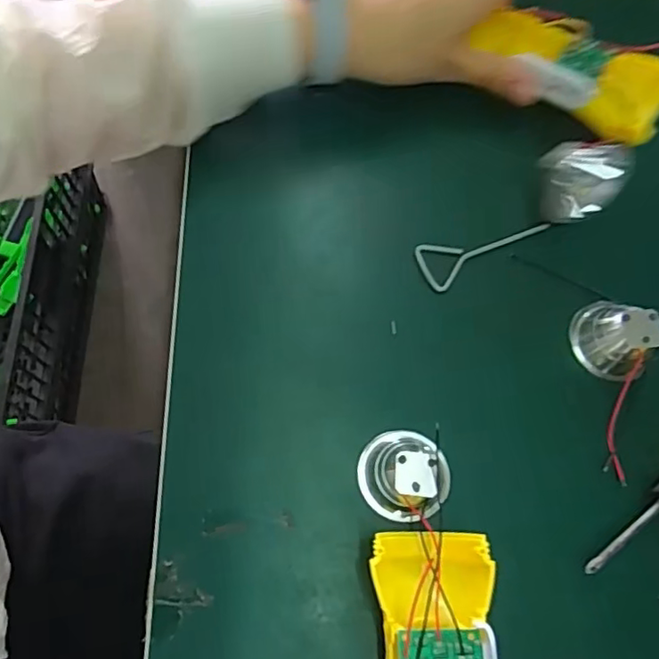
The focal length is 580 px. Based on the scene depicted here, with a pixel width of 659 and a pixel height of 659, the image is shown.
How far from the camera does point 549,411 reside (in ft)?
1.03

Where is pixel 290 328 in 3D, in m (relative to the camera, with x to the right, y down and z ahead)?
(-0.023, 0.001, 0.312)

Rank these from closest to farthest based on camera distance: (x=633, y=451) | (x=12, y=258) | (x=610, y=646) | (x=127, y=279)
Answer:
(x=610, y=646), (x=633, y=451), (x=12, y=258), (x=127, y=279)

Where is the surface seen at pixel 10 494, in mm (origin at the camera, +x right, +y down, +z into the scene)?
(-216, 112, 358)

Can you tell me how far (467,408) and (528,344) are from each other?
0.05 metres

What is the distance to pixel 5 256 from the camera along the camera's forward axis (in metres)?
0.90

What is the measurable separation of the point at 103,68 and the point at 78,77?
13 millimetres

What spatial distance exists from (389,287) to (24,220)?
0.80m

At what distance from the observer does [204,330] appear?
30.2cm

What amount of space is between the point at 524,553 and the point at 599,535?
0.118 ft

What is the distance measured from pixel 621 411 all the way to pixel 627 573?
3.15 inches

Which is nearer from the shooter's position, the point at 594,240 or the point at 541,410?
the point at 541,410

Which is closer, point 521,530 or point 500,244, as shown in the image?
point 521,530

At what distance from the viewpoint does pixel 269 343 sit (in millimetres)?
308

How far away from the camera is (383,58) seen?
332mm

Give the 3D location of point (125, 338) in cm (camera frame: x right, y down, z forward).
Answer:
(-39.3, 2.1, 106.2)

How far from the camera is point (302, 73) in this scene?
1.066 ft

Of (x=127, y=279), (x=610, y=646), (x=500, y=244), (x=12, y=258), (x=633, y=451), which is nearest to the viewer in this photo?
(x=610, y=646)

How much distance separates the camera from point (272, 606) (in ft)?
0.86

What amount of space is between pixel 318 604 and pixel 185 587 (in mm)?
63

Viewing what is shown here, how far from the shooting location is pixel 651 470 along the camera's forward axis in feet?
1.00

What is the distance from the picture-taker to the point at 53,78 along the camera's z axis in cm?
27.5
